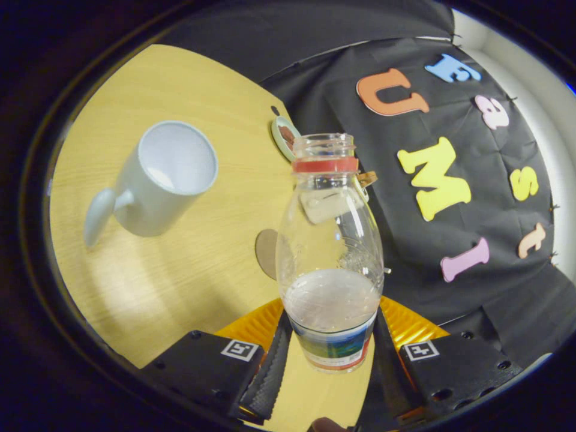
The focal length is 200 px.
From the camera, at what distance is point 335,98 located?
0.74 metres

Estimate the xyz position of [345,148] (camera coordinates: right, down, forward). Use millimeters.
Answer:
(25, -36, 82)

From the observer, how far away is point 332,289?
0.280ft

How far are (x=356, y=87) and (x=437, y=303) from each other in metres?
1.31

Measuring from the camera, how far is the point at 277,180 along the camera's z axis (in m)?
0.53

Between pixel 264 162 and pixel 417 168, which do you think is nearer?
pixel 264 162

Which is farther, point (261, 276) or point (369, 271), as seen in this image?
point (261, 276)

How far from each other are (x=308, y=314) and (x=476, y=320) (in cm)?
116.4

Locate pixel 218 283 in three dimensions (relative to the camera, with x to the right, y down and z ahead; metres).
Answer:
(-0.099, 0.101, 0.242)

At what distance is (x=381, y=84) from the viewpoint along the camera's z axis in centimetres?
66.5

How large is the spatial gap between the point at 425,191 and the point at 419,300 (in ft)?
2.02

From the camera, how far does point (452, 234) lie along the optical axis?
2.120 feet

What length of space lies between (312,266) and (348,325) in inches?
1.71

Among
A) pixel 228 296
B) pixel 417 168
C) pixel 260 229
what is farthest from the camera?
pixel 417 168

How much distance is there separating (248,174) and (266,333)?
386 millimetres

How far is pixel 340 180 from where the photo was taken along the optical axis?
8.4cm

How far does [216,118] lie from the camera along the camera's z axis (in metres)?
0.40

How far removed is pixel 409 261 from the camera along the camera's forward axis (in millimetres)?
727

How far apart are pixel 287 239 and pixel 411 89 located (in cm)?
106.3

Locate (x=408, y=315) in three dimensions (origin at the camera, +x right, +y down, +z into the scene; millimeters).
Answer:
(69, 70, 88)

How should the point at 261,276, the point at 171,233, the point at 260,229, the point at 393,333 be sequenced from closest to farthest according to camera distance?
the point at 393,333
the point at 171,233
the point at 261,276
the point at 260,229

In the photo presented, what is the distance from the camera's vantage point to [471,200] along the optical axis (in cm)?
60.0

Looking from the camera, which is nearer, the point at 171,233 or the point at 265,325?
the point at 265,325
